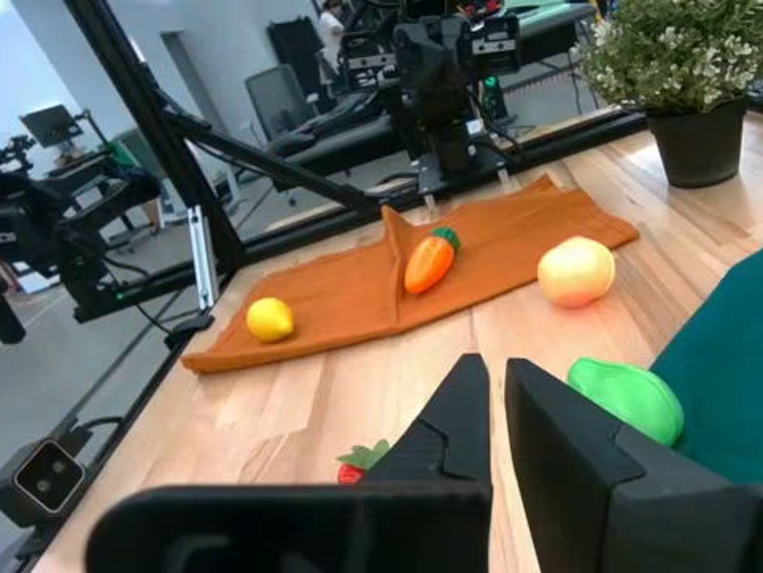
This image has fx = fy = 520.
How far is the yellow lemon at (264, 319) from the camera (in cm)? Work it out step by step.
Actual size ~ 4.5 cm
Edges: (247, 319), (291, 319)
Apparent size = 291 - 247 = 44 px
Depth = focal length * actual size / apparent size = 520 * 4.5 / 44 = 53.2 cm
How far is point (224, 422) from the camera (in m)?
0.433
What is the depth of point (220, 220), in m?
0.752
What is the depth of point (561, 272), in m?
0.390
